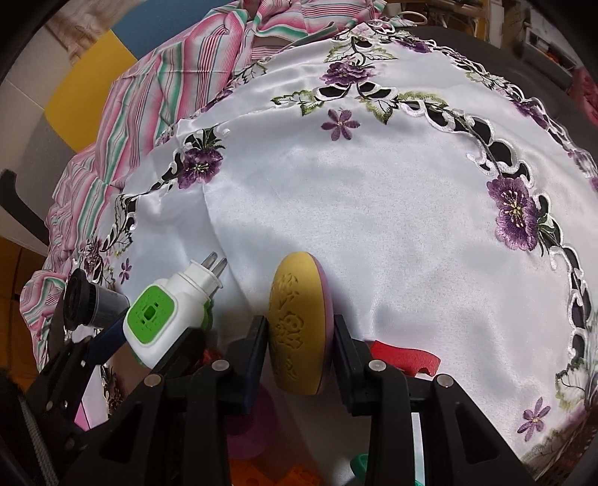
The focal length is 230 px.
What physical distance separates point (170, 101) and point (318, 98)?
33.4cm

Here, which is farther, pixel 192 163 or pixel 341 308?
pixel 192 163

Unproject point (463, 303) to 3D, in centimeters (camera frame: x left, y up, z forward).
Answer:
(-9.3, -2.4, 10.3)

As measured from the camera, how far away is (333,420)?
0.106 meters

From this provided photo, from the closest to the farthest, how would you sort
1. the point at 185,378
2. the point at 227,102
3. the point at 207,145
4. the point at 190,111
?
1. the point at 185,378
2. the point at 207,145
3. the point at 227,102
4. the point at 190,111

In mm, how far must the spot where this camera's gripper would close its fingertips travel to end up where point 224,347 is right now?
55

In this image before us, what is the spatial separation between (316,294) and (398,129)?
0.471 ft

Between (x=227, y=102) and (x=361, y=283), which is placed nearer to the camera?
(x=361, y=283)

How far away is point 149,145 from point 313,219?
0.454 metres

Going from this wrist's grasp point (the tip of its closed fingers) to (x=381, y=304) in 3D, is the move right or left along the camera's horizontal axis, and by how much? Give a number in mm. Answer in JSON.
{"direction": "right", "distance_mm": 45}

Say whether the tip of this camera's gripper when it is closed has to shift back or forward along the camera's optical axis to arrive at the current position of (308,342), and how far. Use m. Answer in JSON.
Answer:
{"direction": "back", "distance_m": 0.034}

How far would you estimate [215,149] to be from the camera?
19.7 cm

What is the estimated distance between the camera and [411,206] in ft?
0.423

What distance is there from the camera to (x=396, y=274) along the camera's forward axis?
0.121 metres

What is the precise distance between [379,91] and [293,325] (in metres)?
0.221

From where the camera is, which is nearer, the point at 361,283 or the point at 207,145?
the point at 361,283

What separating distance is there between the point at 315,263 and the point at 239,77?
33.7 centimetres

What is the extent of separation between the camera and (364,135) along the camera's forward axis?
0.154 metres

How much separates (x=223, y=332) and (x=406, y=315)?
0.114 m

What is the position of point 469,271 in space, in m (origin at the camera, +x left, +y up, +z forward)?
(-0.100, -0.006, 0.106)

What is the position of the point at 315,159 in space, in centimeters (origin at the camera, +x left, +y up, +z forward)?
(-1.4, 7.7, 16.2)

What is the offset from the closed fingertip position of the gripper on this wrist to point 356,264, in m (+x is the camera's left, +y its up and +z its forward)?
(-0.033, 0.035, 0.001)

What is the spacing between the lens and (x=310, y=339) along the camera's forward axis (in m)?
0.095

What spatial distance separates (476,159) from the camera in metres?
0.121

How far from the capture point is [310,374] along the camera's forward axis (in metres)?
0.094

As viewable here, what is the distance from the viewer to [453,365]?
3.72 inches

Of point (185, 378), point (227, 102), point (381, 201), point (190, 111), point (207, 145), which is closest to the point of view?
point (185, 378)
